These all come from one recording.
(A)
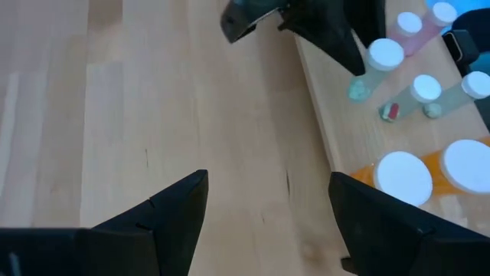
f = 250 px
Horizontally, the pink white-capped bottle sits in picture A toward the right.
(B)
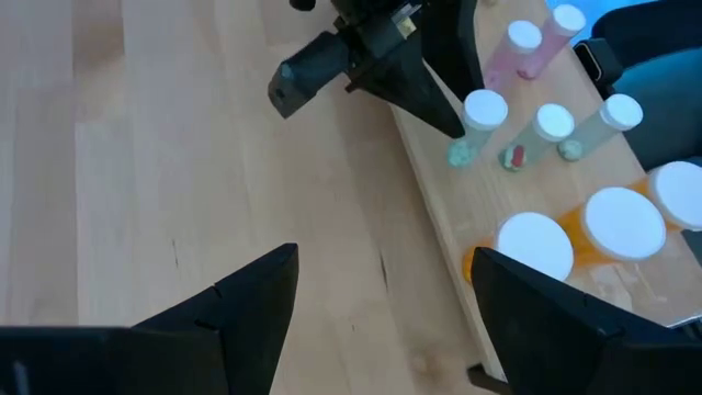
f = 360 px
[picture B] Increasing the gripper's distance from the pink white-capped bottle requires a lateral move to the left.
